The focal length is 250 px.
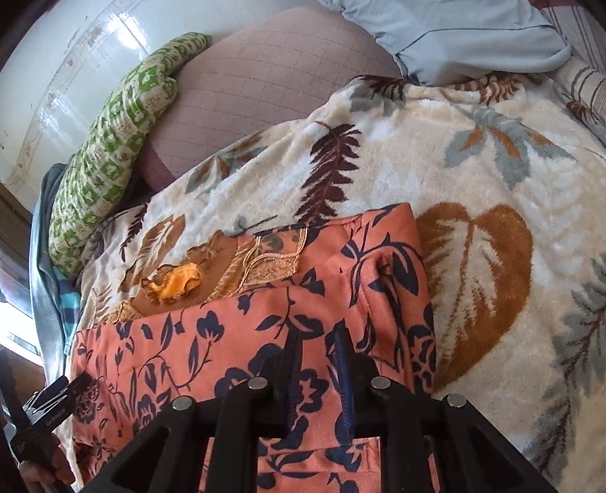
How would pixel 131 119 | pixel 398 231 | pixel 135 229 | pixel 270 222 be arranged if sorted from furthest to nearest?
pixel 135 229, pixel 131 119, pixel 270 222, pixel 398 231

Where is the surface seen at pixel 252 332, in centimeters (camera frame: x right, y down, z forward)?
(-3.5, 5.8, 16.0)

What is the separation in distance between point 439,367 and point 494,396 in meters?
0.041

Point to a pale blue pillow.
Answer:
[453,28]

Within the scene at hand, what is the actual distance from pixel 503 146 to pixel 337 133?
7.34 inches

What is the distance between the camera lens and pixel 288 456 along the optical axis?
10.6 centimetres

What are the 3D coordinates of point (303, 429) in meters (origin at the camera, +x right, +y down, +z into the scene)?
(-0.001, 0.105, 0.116)

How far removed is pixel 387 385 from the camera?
70 mm

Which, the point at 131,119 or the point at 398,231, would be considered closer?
the point at 398,231

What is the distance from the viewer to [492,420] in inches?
3.06

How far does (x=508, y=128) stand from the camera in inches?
6.42

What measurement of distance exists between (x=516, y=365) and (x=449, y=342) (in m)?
0.047

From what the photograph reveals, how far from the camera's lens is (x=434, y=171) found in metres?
0.195

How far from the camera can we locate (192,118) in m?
0.365

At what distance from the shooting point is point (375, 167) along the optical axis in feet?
0.747

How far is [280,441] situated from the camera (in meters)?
0.114

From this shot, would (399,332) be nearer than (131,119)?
Yes

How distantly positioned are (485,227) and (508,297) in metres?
0.058
